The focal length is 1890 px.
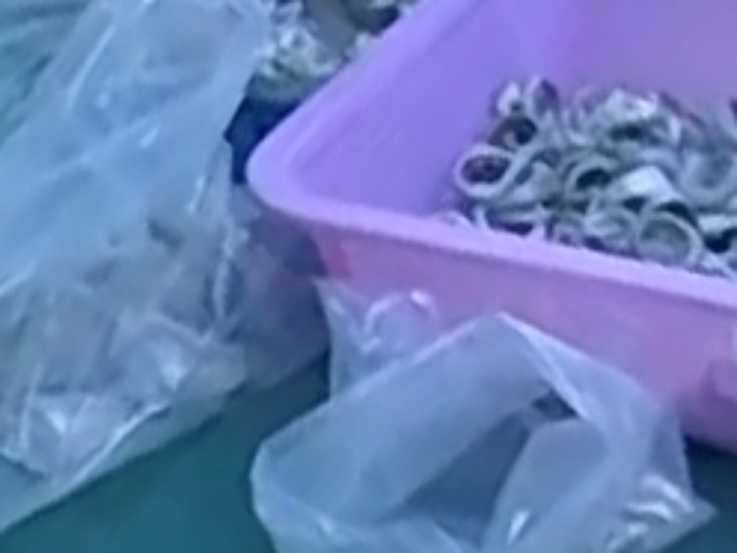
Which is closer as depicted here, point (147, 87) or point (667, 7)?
point (147, 87)

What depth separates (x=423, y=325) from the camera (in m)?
0.588

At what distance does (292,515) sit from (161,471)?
88 millimetres

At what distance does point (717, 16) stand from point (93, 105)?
243 mm

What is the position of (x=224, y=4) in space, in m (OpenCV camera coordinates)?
(-0.049, -0.092, 0.640)

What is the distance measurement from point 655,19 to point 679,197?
0.086 metres

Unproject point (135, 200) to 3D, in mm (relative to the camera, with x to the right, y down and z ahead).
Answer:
(-78, -25, 632)

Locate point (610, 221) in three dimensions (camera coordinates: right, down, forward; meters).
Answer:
(0.086, -0.019, 0.669)

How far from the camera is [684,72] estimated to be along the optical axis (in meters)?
0.723

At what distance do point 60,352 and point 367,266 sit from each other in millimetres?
121

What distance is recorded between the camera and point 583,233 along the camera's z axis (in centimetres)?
66.4

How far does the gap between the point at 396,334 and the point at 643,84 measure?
0.196 meters

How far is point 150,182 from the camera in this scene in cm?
63.3

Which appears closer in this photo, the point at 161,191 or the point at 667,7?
the point at 161,191

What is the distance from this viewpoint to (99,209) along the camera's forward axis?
63.4 centimetres

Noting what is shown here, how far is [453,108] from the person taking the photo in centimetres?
73.2

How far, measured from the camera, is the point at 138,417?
608 millimetres

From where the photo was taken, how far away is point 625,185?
68.1 centimetres

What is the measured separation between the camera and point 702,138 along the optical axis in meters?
0.712

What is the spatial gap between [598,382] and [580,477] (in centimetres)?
2.7
